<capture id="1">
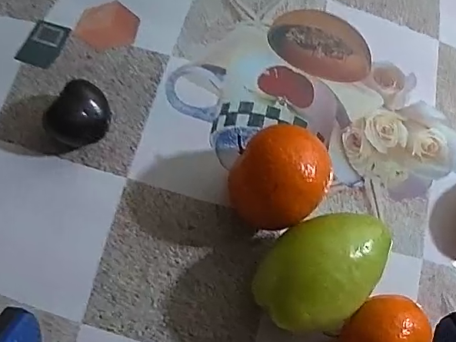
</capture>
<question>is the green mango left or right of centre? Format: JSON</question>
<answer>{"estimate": "right"}</answer>
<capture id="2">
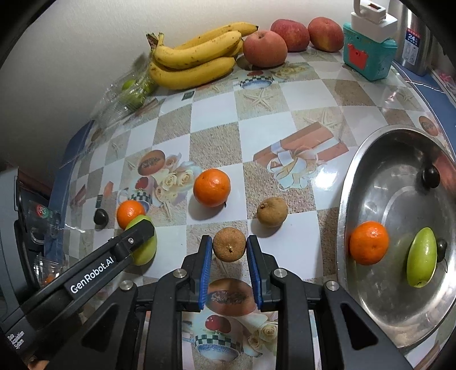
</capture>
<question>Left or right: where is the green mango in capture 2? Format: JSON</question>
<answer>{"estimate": "left"}</answer>
